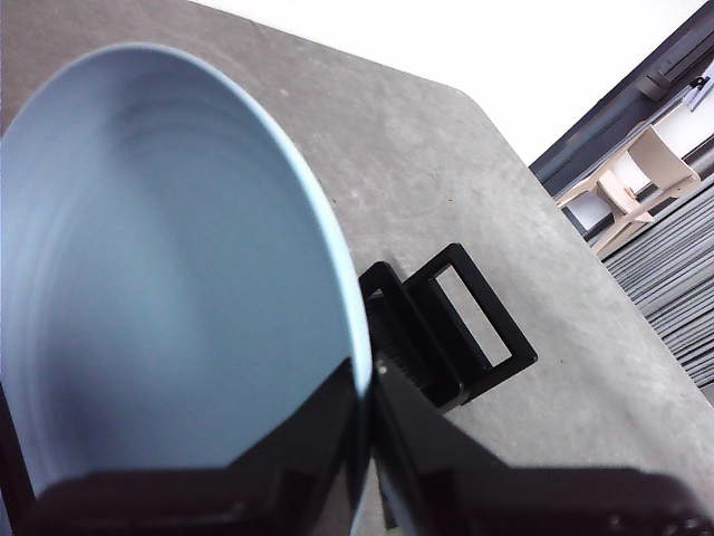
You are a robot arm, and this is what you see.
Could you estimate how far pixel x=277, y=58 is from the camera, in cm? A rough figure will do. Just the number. 64
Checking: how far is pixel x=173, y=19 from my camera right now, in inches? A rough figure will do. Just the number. 22
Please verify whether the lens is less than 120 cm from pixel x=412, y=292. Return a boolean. True
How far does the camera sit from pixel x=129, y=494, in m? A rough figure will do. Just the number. 0.05
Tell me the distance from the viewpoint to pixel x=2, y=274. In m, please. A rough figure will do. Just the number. 0.21
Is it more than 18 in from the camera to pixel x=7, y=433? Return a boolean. False
